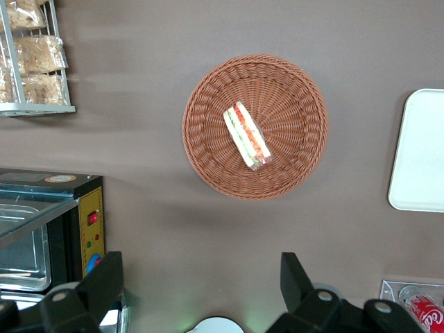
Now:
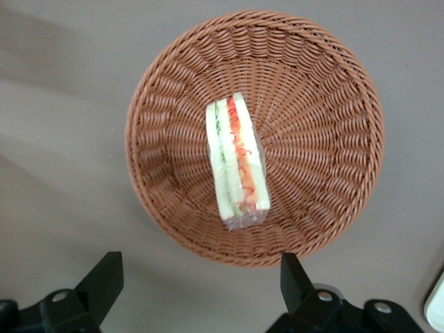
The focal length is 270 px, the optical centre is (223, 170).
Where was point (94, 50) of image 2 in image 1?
[150, 100]
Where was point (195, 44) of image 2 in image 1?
[209, 82]
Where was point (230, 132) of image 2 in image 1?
[240, 123]
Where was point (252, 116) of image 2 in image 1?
[249, 112]
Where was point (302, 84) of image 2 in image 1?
[272, 86]
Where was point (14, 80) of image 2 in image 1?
[109, 130]
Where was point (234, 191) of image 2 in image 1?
[251, 152]
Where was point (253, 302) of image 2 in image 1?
[282, 225]
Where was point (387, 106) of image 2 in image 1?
[326, 83]
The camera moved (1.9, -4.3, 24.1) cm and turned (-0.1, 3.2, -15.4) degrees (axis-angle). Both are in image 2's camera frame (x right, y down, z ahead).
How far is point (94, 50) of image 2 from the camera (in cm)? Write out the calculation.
Match in image 1: (150, 100)
Lens distortion: small
Without the rotation = (150, 100) rotated by (0.1, -3.2, 15.4) degrees = (155, 79)
Disparity in x = 155 - 94 = 61 px
Pixels from centre = 155 - 223 = -68 px
Depth = (focal length * move right - pixels from centre * move ahead) / disparity = (270 * 1.9 - (-68) * 24.1) / 61 = (513 - (-1638.8)) / 61 = 2151.8 / 61 = 35.3 cm
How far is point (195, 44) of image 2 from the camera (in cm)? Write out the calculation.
Match in image 1: (209, 82)
Lens distortion: small
Without the rotation = (209, 82) rotated by (0.1, -3.2, 15.4) degrees = (218, 79)
Disparity in y = 79 - 44 = 35 px
Pixels from centre = 79 - 170 = -91 px
Depth = (focal length * move down - pixels from centre * move ahead) / disparity = (270 * (-4.3) - (-91) * 24.1) / 35 = (-1161 - (-2193.1)) / 35 = 1032.1 / 35 = 29.5 cm
